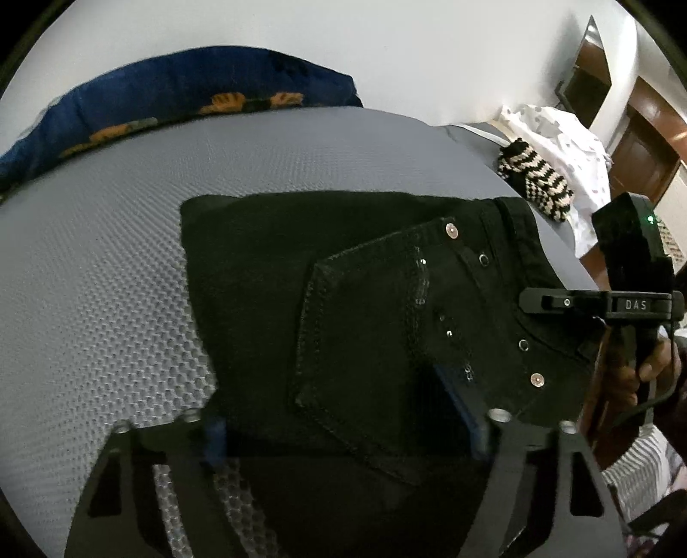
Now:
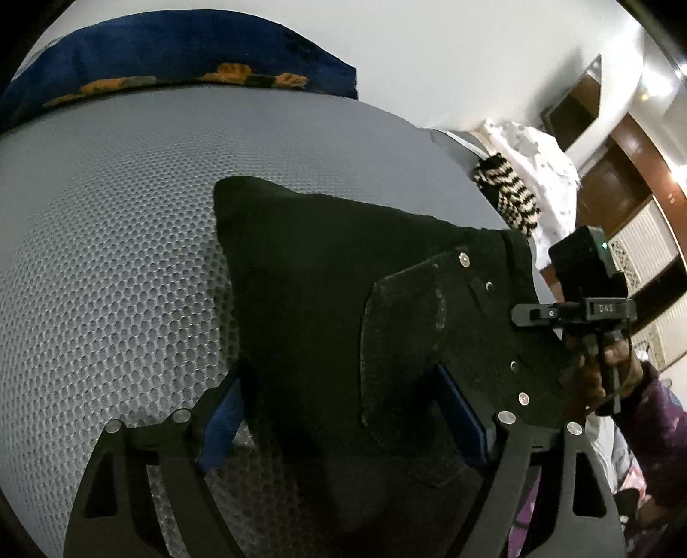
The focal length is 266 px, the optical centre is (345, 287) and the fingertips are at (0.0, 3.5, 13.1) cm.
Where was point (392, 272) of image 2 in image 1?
[340, 250]
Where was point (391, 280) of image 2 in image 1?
[338, 259]
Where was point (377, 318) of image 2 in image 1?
[321, 300]
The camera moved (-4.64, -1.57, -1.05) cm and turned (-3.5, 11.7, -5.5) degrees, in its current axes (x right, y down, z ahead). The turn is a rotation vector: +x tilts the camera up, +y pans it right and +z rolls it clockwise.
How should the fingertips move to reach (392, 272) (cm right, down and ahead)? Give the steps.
Same point in image 1: (340, 250)
Lens distortion: small
With the camera's turn undone = (340, 250) rotated by (3.5, -11.7, 5.5) degrees = (289, 229)
Disparity in x = 289 - 392 = -103 px
Pixels from centre = 289 - 345 = -56 px
Depth = (focal length * move right - pixels from centre * move ahead) / disparity = (266 * (-4.64) - (-56) * (-1.05)) / (-103) = (-1234.24 - 58.8) / (-103) = -1293.04 / (-103) = 12.6 cm
Right of the camera = (x - centre x) * depth / focal length = (392 - 345) * 12.6 / 266 = 2.2 cm
Down from the camera = (y - centre y) * depth / focal length = (272 - 287) * 12.6 / 266 = -0.7 cm
Offset = (right, down, depth) - fingertips = (2.2, -0.7, 12.6) - (0.0, 3.5, 13.1) = (2.2, -4.2, -0.5) cm
Between the fingers? no
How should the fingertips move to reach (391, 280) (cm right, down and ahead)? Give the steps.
Same point in image 1: (338, 259)
Lens distortion: small
With the camera's turn undone = (338, 259) rotated by (3.5, -11.7, 5.5) degrees = (286, 238)
Disparity in x = 286 - 391 = -105 px
Pixels from centre = 286 - 345 = -59 px
Depth = (focal length * move right - pixels from centre * move ahead) / disparity = (266 * (-4.64) - (-59) * (-1.05)) / (-105) = (-1234.24 - 61.95) / (-105) = -1296.19 / (-105) = 12.3 cm
Right of the camera = (x - centre x) * depth / focal length = (391 - 345) * 12.3 / 266 = 2.1 cm
Down from the camera = (y - centre y) * depth / focal length = (280 - 287) * 12.3 / 266 = -0.3 cm
Offset = (right, down, depth) - fingertips = (2.1, -0.3, 12.3) - (0.0, 3.5, 13.1) = (2.1, -3.8, -0.8) cm
Between the fingers? no
